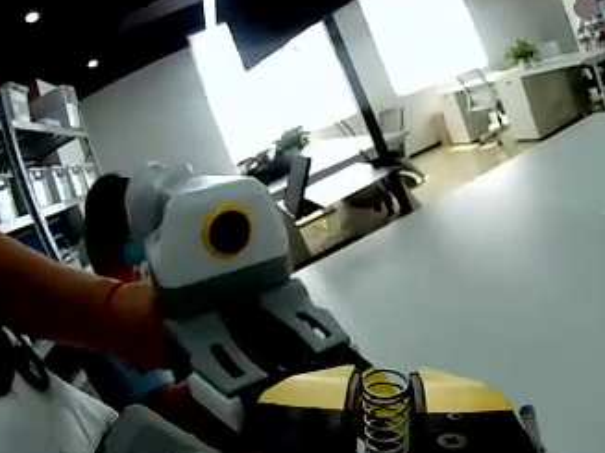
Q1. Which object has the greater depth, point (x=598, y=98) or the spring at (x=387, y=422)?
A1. Point (x=598, y=98)

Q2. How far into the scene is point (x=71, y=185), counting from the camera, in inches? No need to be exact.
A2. Around 95in

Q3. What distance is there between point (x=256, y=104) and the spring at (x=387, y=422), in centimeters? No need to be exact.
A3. Around 449cm

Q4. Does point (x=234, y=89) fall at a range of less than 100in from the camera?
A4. No

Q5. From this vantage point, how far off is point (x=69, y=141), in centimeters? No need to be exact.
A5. Around 288cm

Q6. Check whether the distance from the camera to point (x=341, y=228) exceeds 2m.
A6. Yes

